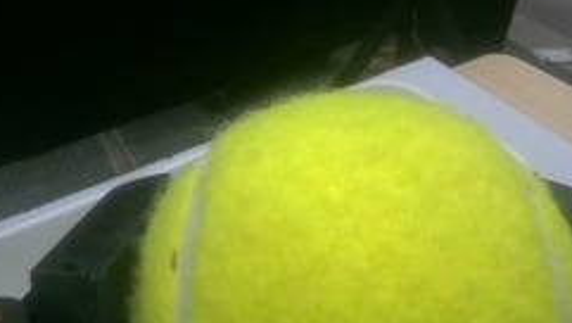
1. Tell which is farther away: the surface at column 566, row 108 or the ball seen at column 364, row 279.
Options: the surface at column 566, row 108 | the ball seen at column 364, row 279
the surface at column 566, row 108
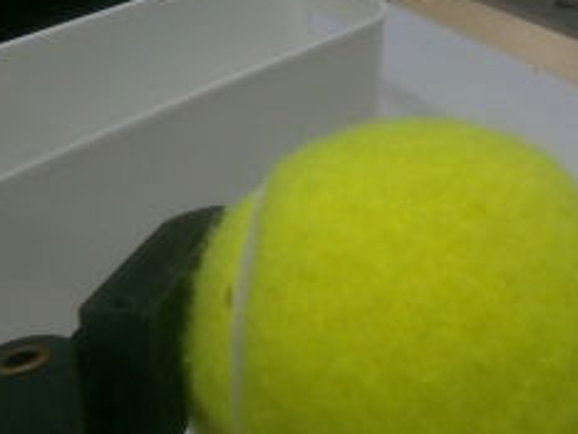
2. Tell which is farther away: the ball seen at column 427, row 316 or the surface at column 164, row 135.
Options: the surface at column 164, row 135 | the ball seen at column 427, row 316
the surface at column 164, row 135
